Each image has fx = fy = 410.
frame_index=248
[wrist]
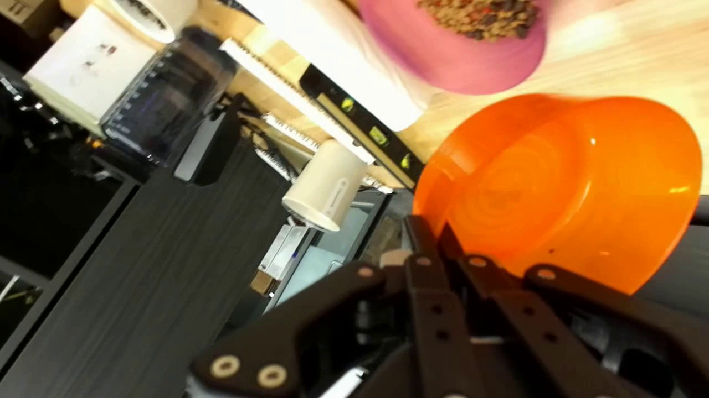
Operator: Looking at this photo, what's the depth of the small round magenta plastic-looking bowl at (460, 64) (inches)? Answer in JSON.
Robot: {"value_in": 11.9}
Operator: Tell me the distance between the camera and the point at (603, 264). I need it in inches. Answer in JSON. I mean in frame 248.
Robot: {"value_in": 7.7}
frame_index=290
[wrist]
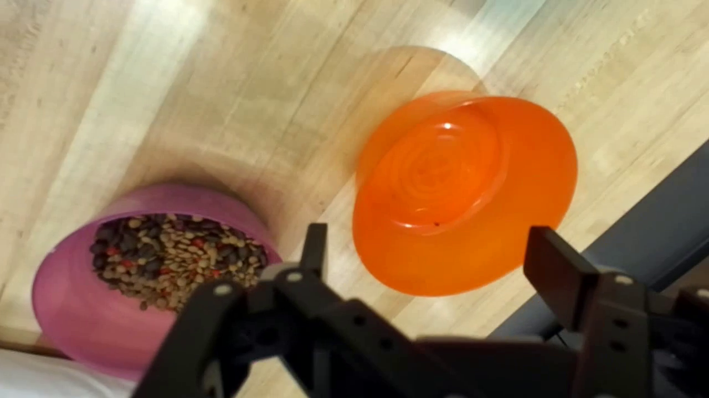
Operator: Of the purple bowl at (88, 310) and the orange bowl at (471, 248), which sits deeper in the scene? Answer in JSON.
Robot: {"value": "orange bowl"}
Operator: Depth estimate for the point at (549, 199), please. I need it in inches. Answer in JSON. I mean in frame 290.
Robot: {"value_in": 9.3}
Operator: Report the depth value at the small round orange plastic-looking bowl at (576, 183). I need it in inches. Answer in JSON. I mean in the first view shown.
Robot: {"value_in": 7.9}
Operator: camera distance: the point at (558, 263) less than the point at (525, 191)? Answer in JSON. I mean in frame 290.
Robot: {"value": true}
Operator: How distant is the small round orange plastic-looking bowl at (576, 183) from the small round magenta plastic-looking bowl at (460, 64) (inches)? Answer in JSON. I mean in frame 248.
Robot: {"value_in": 5.6}
